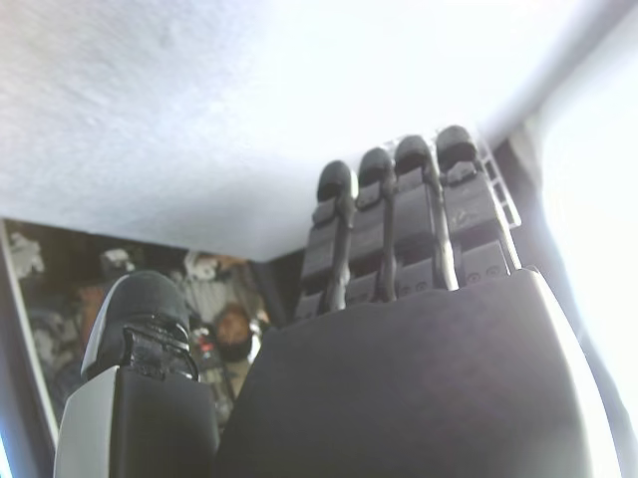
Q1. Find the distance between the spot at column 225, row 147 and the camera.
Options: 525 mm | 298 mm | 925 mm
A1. 298 mm

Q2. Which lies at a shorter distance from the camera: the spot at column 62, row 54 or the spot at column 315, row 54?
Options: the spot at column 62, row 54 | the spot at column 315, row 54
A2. the spot at column 62, row 54

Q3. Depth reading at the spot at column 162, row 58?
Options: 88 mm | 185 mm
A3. 185 mm

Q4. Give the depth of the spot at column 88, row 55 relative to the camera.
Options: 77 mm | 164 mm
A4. 164 mm

